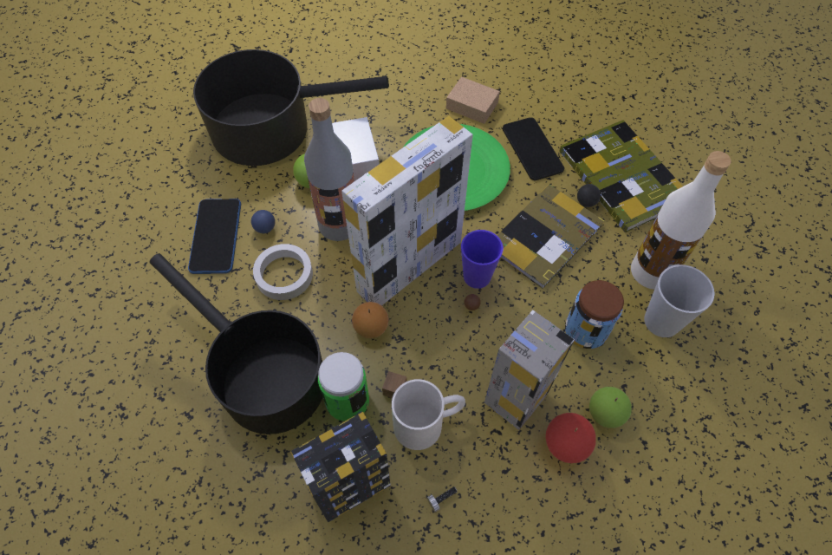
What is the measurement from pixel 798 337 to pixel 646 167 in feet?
1.328

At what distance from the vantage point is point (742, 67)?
1.443 m

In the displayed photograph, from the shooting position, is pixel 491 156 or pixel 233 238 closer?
pixel 233 238

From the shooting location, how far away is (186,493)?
3.227 feet

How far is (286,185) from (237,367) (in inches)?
14.94

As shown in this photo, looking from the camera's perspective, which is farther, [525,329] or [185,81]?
[185,81]

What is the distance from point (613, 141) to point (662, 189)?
14.0 cm

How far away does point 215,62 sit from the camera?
1.283 meters

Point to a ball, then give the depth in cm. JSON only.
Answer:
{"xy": [588, 195], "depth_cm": 121.8}

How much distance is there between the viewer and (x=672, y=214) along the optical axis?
3.310 ft

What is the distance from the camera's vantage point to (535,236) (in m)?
1.201

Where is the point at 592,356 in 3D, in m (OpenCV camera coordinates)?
(0.291, 0.131, 1.097)

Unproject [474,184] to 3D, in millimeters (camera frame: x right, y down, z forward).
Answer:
(112, -179, 1273)

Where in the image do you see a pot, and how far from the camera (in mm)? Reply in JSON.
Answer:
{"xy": [258, 99], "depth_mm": 1384}

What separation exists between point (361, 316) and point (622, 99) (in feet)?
2.464

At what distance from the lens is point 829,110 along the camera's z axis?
1.379 m

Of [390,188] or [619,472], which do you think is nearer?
[390,188]

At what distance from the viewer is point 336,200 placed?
3.636 feet

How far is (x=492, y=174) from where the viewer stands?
1.278 meters
